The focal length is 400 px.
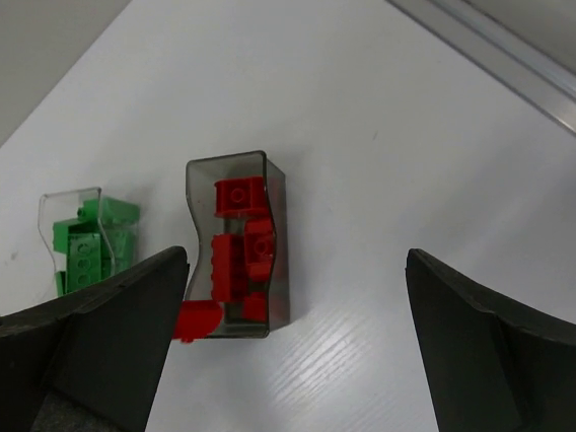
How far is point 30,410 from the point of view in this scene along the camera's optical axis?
0.237 ft

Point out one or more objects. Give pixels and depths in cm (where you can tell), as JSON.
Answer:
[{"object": "bench", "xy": [403, 141], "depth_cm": 37.7}, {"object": "clear tub", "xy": [46, 211]}]

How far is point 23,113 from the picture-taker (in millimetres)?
549

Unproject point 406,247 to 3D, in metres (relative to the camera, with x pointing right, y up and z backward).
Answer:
(0.109, -0.029, -0.361)

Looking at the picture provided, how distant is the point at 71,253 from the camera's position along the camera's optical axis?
41.8 cm

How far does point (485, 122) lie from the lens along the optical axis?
35.4 centimetres

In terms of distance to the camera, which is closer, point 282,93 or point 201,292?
point 201,292

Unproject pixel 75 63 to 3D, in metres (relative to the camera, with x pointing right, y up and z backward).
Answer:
(-0.285, 0.205, -0.542)

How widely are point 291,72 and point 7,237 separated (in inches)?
16.55

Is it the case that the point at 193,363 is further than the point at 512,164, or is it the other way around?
the point at 193,363

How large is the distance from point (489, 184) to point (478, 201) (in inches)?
0.73

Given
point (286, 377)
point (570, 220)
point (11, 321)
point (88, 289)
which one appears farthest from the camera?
point (286, 377)

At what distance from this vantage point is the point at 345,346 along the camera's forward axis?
0.364m

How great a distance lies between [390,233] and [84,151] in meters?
0.391

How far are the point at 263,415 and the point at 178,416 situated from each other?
92 mm

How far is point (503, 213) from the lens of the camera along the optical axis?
0.337 meters

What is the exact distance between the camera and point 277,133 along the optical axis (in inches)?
16.67

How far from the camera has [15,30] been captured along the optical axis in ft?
1.537
